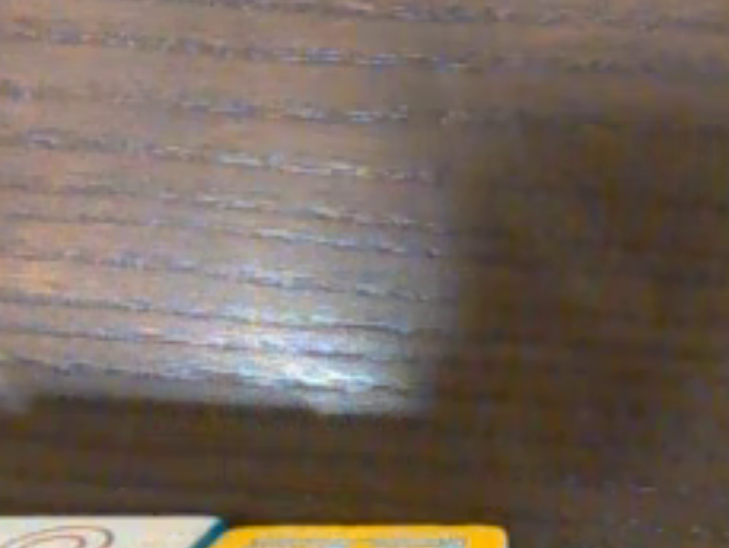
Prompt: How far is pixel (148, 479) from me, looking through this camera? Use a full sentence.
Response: Pixel (148, 479) sits 117 millimetres from the camera.

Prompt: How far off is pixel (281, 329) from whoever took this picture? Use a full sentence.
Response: The distance from the camera to pixel (281, 329) is 112 millimetres.

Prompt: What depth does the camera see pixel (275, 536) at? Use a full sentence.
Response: Measured from the camera, pixel (275, 536) is 109 millimetres away.

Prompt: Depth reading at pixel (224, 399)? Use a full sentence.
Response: Looking through the camera, pixel (224, 399) is about 114 millimetres away.

